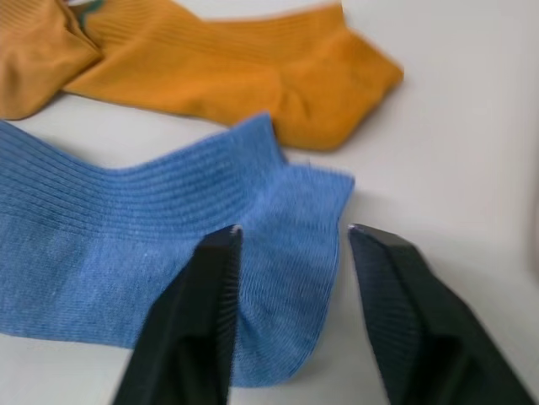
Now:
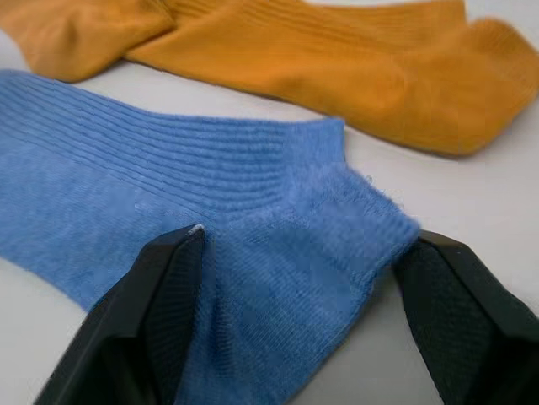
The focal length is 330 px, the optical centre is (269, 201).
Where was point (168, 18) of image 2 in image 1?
[92, 51]
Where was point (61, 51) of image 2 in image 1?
[6, 93]
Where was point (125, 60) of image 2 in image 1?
[63, 92]
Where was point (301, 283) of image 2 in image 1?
moved
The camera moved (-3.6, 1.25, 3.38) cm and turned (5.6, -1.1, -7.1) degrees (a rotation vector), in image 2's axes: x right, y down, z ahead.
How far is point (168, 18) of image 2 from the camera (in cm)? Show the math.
Same point in image 1: (92, 51)
Lens distortion: small
Corrected for the turn = (92, 51) rotated by (-5.6, 1.1, 7.1) degrees = (124, 71)
Parallax in y = 71 − 18 = 53 px
Pixels from centre = 71 − 201 = -130 px
Depth = (focal length × move down − pixels from centre × move ahead) ÷ parallax = (330 × 1.25 − (-130) × 3.38) ÷ 53 = (412.5 − (-439.4)) ÷ 53 = 851.9 ÷ 53 = 16.1 cm
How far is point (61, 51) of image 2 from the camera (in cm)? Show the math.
Same point in image 1: (6, 93)
Lens distortion: too large to triangulate
Depth ≈ 15.8 cm
